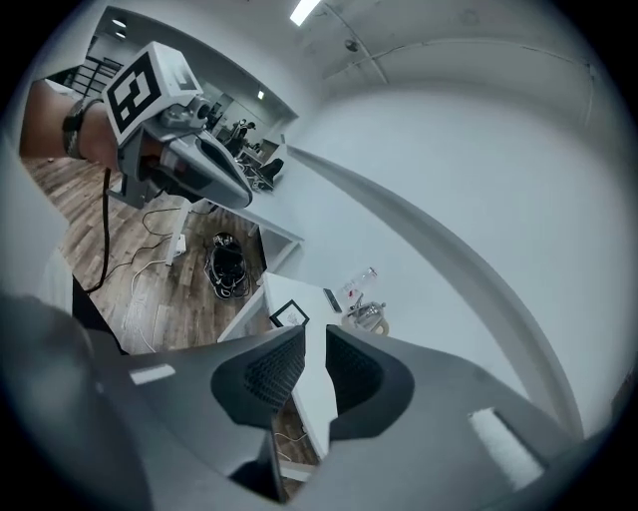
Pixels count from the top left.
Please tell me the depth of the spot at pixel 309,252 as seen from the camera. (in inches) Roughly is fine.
57 in.
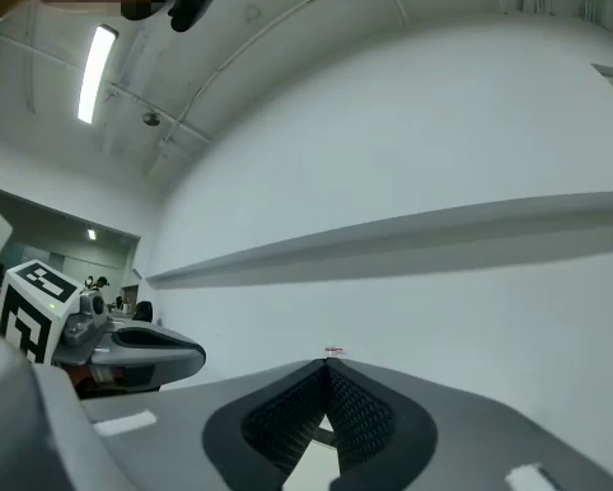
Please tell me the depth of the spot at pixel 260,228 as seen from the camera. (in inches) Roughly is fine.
37 in.
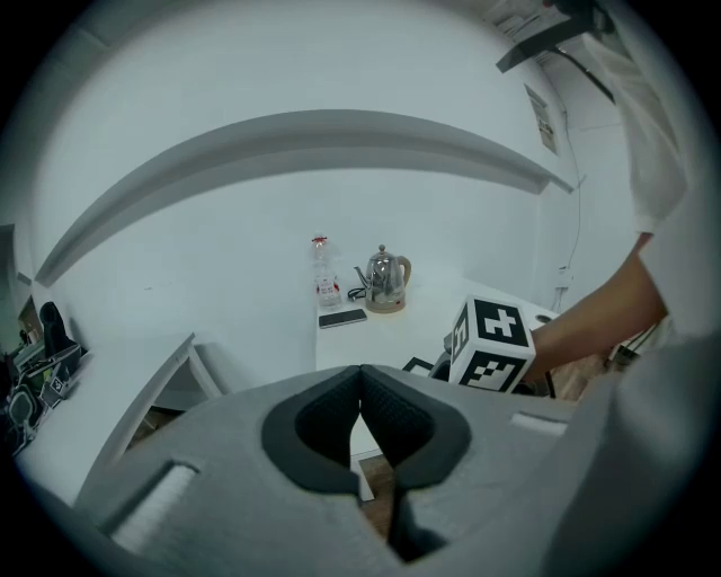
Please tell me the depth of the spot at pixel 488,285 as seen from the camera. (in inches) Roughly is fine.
38 in.
